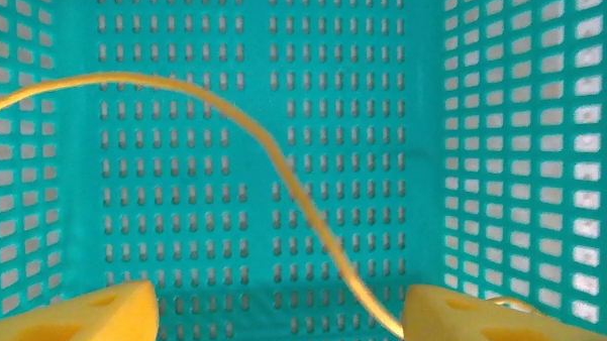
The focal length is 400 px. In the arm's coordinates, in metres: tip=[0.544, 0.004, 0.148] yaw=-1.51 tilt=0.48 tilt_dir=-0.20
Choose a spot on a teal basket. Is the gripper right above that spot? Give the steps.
Teal basket: at (415, 53)
Where the gripper would land: (249, 224)
Offset right in the image ≈ 0.092 m
Offset up in the image ≈ 0.095 m
Image right, in the arm's axes = (cos(yaw), sin(yaw)) = (cos(-1.51), sin(-1.51)) = (0.061, -0.998)
Image up, in the arm's axes = (-sin(yaw), cos(yaw)) = (0.998, 0.061)
Move = offset right · image right + offset up · image up = 0.092 · (0.061, -0.998) + 0.095 · (0.998, 0.061) = (0.100, -0.086) m
Target = tip + move = (0.544, 0.004) + (0.100, -0.086) = (0.644, -0.082) m
Length of the move = √(0.100² + (-0.086)²) = 0.132 m
Lined up (within 0.02 m)? 0.132 ≥ 0.02, so no
